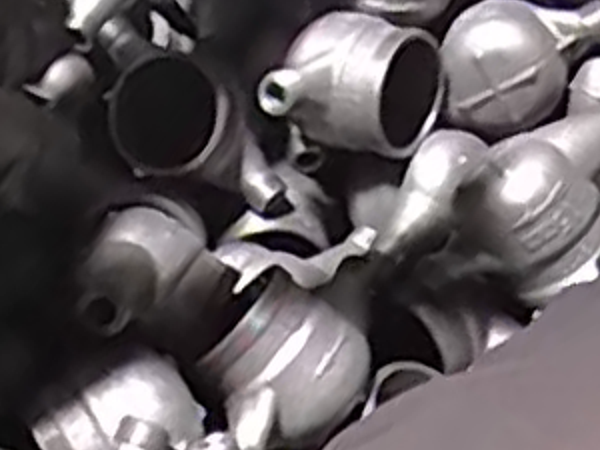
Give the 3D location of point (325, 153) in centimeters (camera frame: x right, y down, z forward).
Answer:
(1.6, -4.7, 77.4)

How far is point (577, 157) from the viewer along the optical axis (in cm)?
67.3

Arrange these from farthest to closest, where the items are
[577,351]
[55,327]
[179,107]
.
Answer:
[179,107], [55,327], [577,351]

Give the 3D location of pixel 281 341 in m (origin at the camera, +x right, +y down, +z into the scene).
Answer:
(-0.010, 0.061, 0.629)

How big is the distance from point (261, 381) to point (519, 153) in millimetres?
196

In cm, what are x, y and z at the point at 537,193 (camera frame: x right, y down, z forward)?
(13.2, -1.8, 66.9)

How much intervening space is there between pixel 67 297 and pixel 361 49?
22.5 cm

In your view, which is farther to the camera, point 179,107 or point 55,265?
point 179,107

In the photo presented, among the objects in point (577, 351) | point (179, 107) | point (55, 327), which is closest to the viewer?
point (577, 351)

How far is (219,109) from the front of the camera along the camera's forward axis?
72.5 cm

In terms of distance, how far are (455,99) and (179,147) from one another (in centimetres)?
17.8

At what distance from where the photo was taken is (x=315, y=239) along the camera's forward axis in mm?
784

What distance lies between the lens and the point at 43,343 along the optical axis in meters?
0.662

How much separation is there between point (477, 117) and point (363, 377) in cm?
20.4

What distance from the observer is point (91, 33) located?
2.566 feet

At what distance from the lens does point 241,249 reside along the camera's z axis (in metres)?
0.743

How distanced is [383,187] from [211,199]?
10.9 centimetres

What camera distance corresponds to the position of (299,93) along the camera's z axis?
0.702m

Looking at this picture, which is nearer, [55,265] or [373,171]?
[55,265]

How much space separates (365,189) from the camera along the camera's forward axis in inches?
30.13

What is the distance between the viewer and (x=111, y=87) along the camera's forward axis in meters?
0.774

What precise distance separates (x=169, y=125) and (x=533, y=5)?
23.8cm
